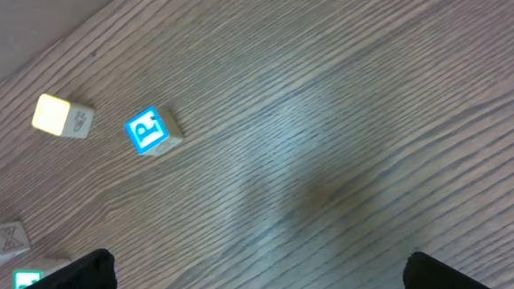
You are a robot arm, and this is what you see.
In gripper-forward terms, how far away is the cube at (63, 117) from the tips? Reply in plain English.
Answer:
For the fingertips to be even with the cube at (63, 117), the arm must advance 16.4 cm.
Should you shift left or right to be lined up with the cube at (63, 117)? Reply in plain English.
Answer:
To bring the tool in line with the cube at (63, 117), nudge it left.
